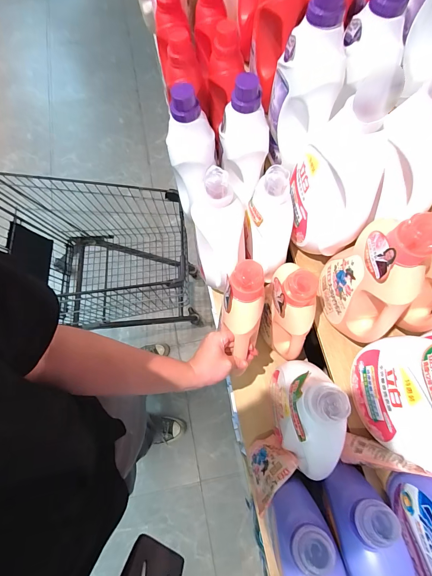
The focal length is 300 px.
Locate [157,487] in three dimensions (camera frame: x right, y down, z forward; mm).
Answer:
(-262, 898, 1327)

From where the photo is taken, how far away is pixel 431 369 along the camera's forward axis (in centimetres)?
38.2

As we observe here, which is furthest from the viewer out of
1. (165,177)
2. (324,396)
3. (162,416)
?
(165,177)

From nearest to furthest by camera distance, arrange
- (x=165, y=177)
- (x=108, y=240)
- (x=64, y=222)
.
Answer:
(x=64, y=222) < (x=108, y=240) < (x=165, y=177)

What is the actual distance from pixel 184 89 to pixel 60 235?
879 millimetres

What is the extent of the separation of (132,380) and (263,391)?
1.248ft

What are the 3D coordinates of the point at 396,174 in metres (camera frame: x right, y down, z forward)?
(0.318, -0.200, 0.521)

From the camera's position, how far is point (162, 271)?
1203mm

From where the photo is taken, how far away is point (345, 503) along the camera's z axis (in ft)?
1.526

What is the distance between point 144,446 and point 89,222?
93.9 cm

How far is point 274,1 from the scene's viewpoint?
25.59 inches

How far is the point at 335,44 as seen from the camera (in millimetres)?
533

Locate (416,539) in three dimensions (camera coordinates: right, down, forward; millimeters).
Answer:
(307, 385, 449)

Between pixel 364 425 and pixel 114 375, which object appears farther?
pixel 364 425

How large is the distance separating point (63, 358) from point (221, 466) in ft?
4.110

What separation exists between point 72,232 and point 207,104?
0.749 meters

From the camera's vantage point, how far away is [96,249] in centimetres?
128.2

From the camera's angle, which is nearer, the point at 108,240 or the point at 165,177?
the point at 108,240

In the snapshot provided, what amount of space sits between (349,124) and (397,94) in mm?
287

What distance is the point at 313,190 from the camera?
0.556 metres

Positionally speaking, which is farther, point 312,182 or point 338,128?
point 312,182

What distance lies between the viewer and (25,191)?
99.4cm

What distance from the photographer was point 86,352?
42.0 cm
